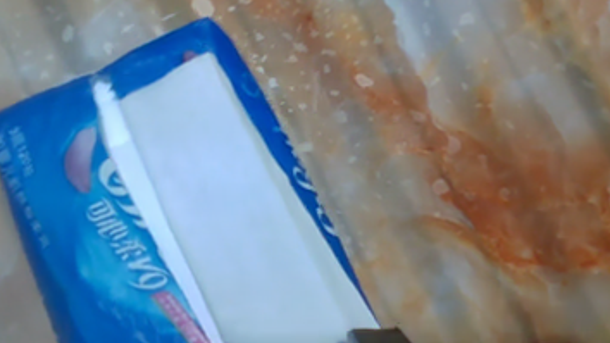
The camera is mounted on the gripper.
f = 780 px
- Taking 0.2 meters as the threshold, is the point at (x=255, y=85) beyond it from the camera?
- Yes.
